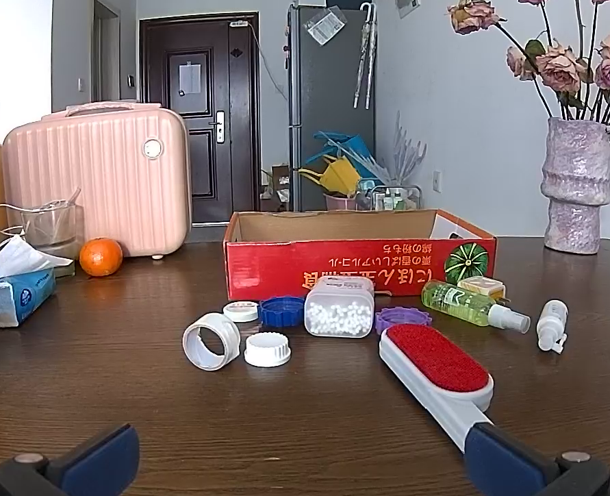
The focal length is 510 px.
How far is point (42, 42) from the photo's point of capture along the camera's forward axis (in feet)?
8.377

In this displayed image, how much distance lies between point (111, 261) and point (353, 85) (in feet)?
9.377

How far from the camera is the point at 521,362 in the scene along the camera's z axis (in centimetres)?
42.2

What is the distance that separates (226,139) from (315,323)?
468.3 cm

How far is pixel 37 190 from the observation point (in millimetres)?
727

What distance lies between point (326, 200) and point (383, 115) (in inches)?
26.41

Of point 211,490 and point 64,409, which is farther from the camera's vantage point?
point 64,409

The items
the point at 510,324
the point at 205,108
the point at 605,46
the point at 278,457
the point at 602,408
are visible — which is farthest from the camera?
the point at 205,108

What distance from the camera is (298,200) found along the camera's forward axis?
11.399ft

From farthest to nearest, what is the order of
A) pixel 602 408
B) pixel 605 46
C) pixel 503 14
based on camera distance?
1. pixel 503 14
2. pixel 605 46
3. pixel 602 408

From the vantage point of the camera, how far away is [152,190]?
0.756m

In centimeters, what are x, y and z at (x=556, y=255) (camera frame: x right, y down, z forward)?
(43.2, 0.5, 80.6)

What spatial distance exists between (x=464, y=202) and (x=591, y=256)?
1114 millimetres

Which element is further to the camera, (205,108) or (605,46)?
(205,108)

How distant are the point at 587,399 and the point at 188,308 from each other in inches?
16.62

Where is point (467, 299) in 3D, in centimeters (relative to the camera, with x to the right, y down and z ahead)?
(16.9, 5.1, 51.2)

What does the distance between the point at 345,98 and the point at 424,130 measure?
1058 mm

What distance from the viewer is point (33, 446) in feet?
0.977

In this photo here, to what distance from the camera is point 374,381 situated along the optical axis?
1.307ft

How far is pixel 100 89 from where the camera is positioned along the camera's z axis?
3928 mm

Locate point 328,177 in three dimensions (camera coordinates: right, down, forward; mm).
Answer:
(138, -425, 3050)

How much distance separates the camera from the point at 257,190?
16.739 ft

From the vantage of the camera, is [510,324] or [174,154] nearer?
[510,324]
